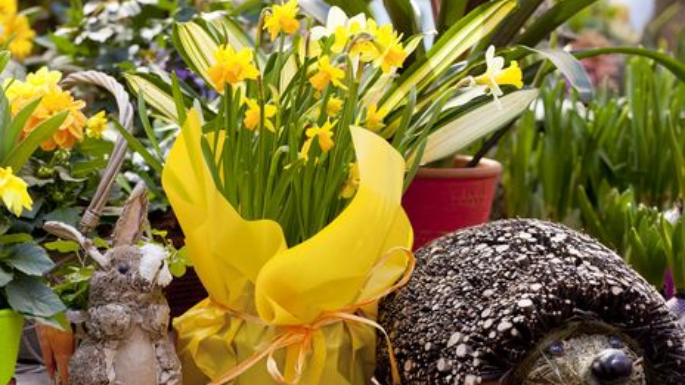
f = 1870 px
**Question:** Given the flower bouquet wrapped in yellow paper at pixel x=294, y=205 and the terracotta pot at pixel x=451, y=198, return the one closer to the camera. Reply in plain English.
**Answer:** The flower bouquet wrapped in yellow paper.

**Question:** Estimate the true distance between the yellow wrapping paper at pixel x=287, y=291 and the flower bouquet wrapped in yellow paper at pixel x=294, y=205. Report lengths in metres. Reply in plain English.
**Answer:** It's about 0.07 m.

